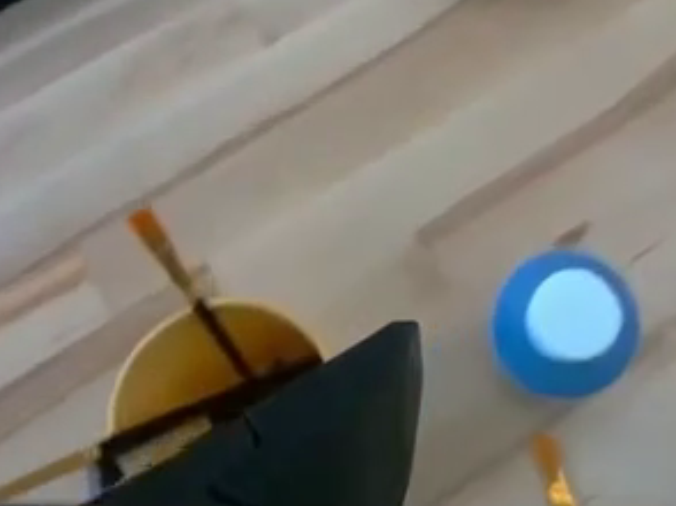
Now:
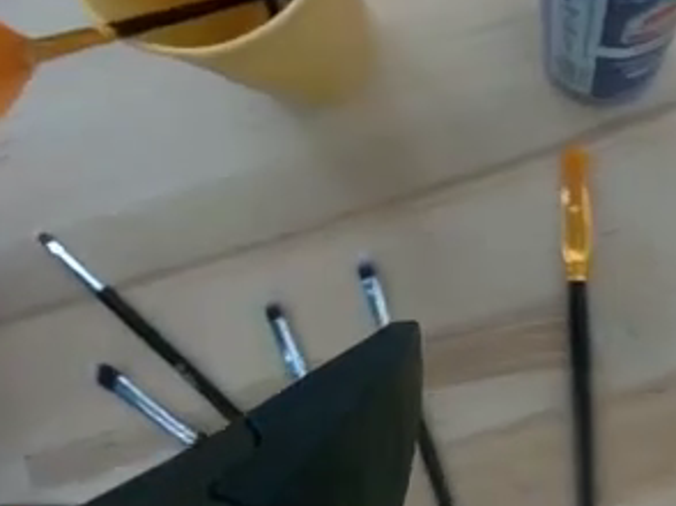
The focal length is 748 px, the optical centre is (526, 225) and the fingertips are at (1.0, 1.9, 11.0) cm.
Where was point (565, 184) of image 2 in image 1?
[545, 473]
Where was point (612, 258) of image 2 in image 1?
out of view
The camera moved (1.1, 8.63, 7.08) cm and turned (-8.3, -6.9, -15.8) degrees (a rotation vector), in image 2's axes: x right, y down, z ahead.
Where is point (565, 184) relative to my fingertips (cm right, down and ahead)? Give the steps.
Same point in image 1: (545, 473)
Lens distortion: small
With the camera's turn undone = (545, 473) rotated by (8.3, 6.9, 15.8) degrees = (581, 368)
Disparity in y = 368 - 184 = 184 px
Pixels from centre = 368 - 225 = 143 px
Depth = (focal length × move down - pixels from centre × move ahead) / disparity = (748 × 8.63 - 143 × 7.08) / 184 = (6455.24 - 1012.44) / 184 = 5442.8 / 184 = 29.6 cm
Right of the camera = (x - centre x) × depth / focal length = (565 - 526) × 29.6 / 748 = 1.5 cm
Down from the camera = (y - centre y) × depth / focal length = (184 - 225) × 29.6 / 748 = -1.6 cm
From the fingertips = (right, down, depth) - fingertips = (1.5, -1.6, 29.6) - (1.0, 1.9, 11.0) = (0.5, -3.5, 18.6) cm
If I closed now, would that point be between the fingertips? no
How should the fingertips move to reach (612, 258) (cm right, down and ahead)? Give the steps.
Same point in image 1: out of view, so can't triangulate
Depth by eye ≈ 30.1 cm
Right of the camera = (x - centre x) × depth / focal length = (612 - 526) × 30.1 / 748 = 3.5 cm
Down from the camera = (y - centre y) × depth / focal length = (258 - 225) × 30.1 / 748 = 1.3 cm
From the fingertips = (right, down, depth) - fingertips = (3.5, 1.3, 30.1) - (1.0, 1.9, 11.0) = (2.5, -0.6, 19.1) cm
If I closed now, would that point be between the fingertips? no
